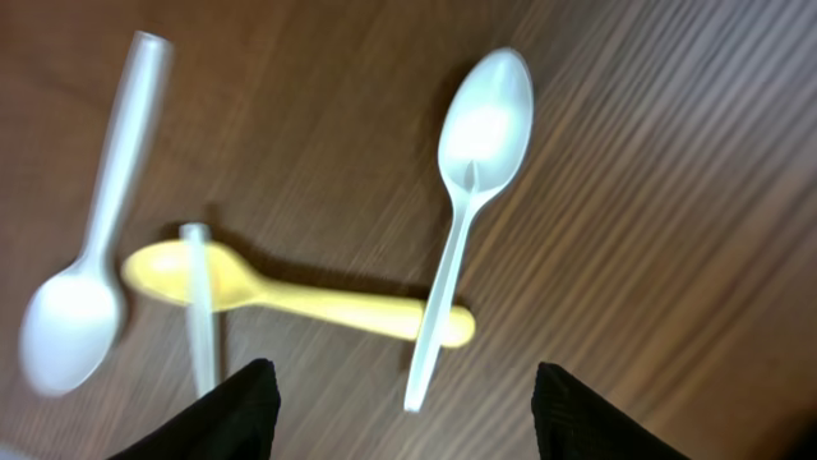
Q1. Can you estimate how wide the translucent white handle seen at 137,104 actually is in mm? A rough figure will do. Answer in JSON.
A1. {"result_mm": 18}

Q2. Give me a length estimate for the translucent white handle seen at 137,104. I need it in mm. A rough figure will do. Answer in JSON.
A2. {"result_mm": 101}

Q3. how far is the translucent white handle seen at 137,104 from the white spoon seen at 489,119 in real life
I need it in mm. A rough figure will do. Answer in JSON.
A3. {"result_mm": 150}

